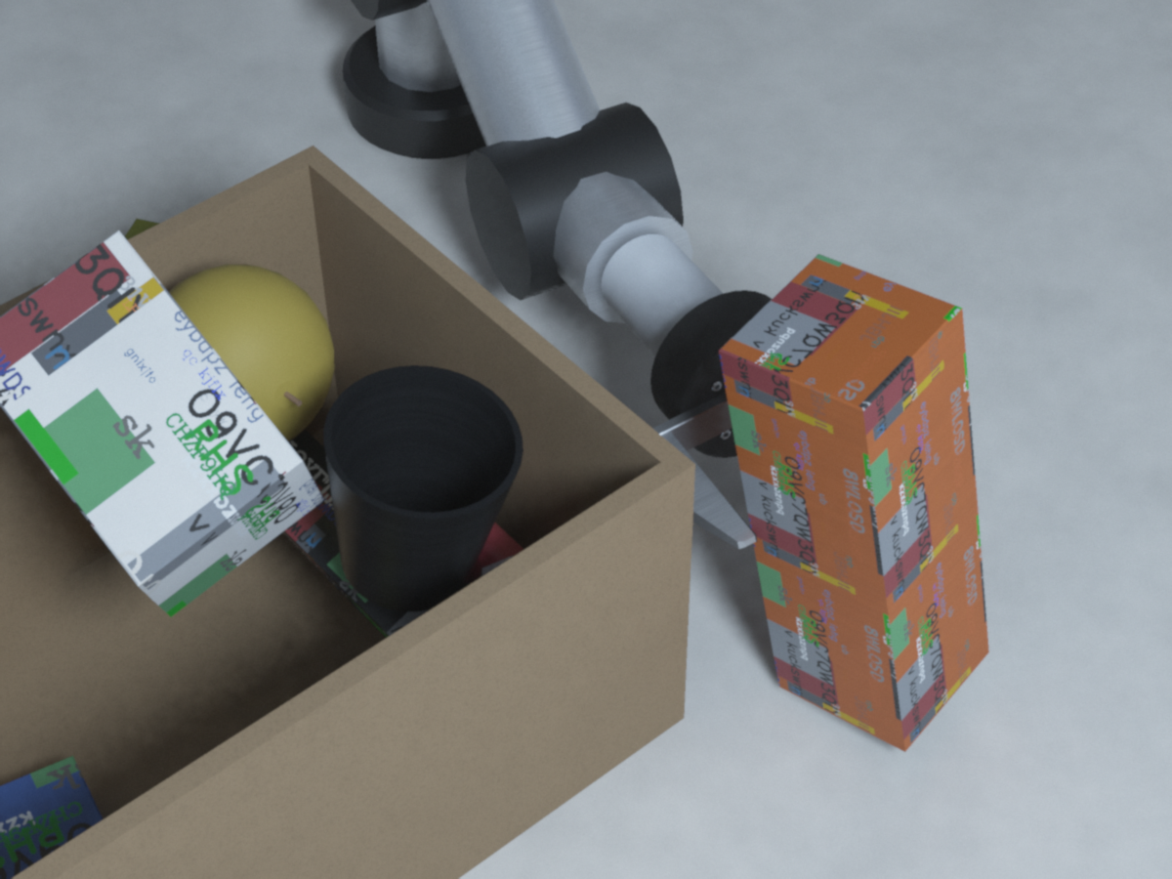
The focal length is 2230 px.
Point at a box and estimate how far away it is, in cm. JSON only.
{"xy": [146, 426], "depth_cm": 85.6}
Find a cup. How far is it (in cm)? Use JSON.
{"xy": [417, 467], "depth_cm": 93.8}
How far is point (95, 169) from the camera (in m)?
1.270
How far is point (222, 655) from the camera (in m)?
1.027
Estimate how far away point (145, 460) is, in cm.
85.2
